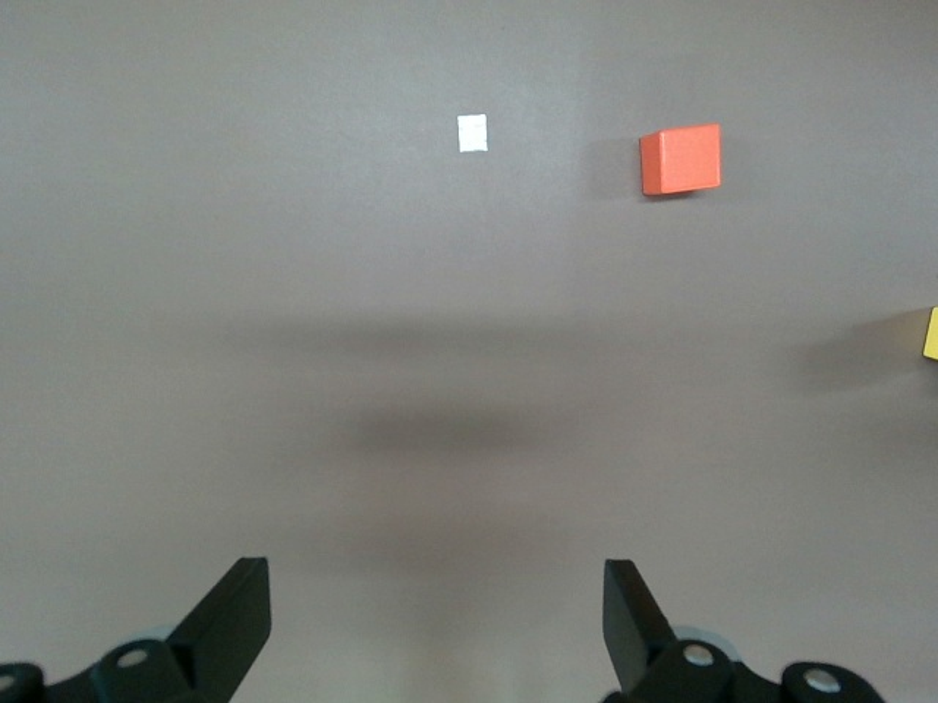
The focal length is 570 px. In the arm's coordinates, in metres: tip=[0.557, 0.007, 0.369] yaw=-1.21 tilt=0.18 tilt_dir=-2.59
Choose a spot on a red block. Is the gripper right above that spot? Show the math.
Red block: pixel (682, 154)
Going straight down, the gripper lands at: (447, 317)
Gap right in the image: about 0.196 m
Gap up in the image: about 0.137 m
Image right, in the arm's axes = (cos(yaw), sin(yaw)) = (cos(-1.21), sin(-1.21)) = (0.353, -0.936)
Image up, in the arm's axes = (-sin(yaw), cos(yaw)) = (0.936, 0.353)
Move = gap right * image right + gap up * image up = 0.196 * (0.353, -0.936) + 0.137 * (0.936, 0.353) = (0.197, -0.135) m
New position = tip + move = (0.557, 0.007) + (0.197, -0.135) = (0.754, -0.128) m
Distance to move = sqrt(0.197^2 + (-0.135)^2) = 0.239 m
Lined up (within 0.02 m)? 0.239 >= 0.02, so no
